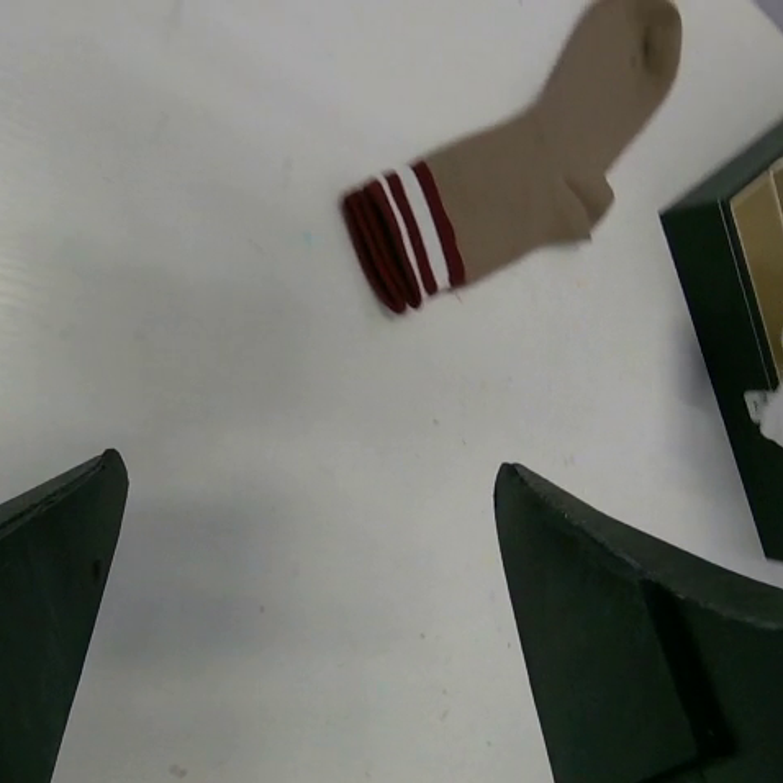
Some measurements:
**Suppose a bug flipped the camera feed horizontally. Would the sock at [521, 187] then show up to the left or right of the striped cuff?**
left

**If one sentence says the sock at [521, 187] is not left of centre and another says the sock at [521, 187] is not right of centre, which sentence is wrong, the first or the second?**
the second

